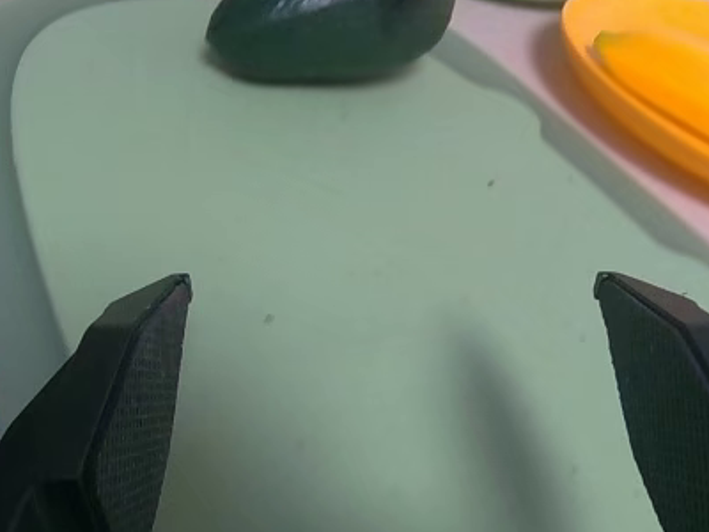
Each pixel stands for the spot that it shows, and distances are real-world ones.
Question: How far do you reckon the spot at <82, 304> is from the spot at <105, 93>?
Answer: around 9.1 centimetres

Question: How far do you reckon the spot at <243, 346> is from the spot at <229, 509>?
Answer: around 4.1 centimetres

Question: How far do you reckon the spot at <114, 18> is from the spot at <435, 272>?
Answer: around 15.9 centimetres

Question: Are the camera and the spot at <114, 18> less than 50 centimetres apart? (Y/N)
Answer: Y

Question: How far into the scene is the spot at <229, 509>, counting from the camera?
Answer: around 13.6 centimetres

